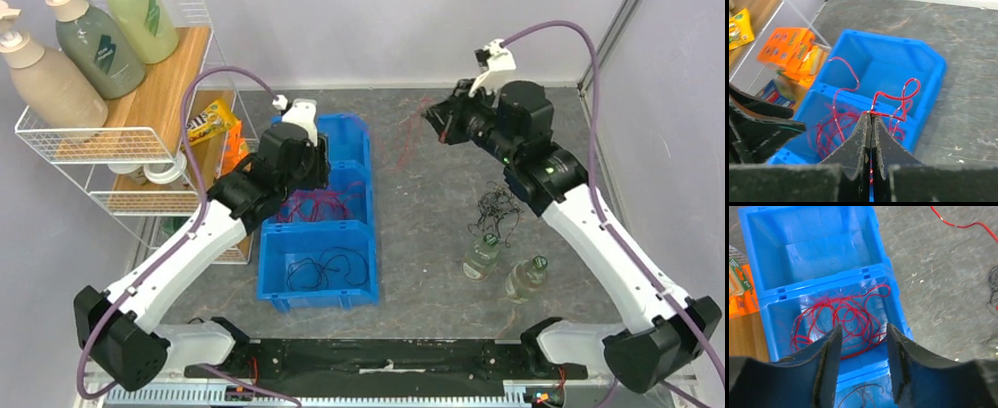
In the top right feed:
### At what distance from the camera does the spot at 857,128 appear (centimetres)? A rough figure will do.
about 12 centimetres

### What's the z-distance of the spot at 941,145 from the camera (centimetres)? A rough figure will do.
about 47 centimetres

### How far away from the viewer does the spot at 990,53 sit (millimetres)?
about 500 millimetres

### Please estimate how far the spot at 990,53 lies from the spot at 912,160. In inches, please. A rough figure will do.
about 20 inches

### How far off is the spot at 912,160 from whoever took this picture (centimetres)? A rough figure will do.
about 8 centimetres

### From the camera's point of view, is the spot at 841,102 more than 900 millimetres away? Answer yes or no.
no

